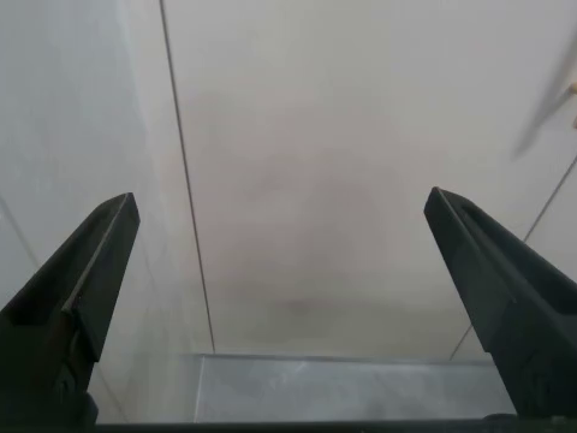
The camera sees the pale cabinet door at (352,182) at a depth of 0.55 meters.
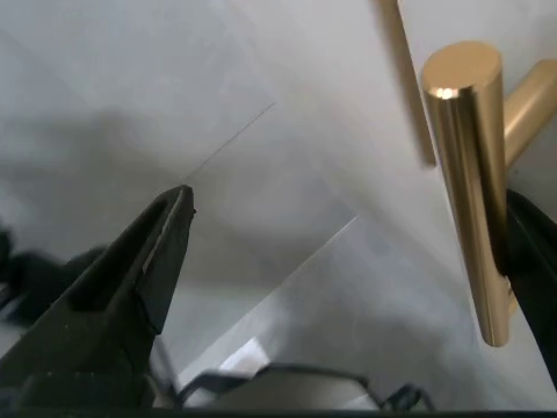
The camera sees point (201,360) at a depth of 0.97 meters.
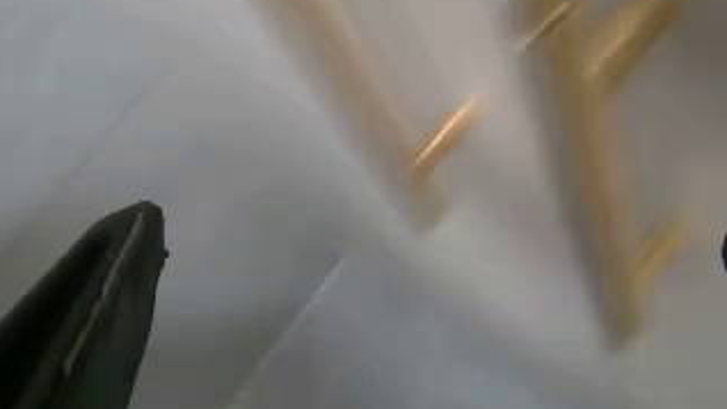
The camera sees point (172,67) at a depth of 0.71 meters.
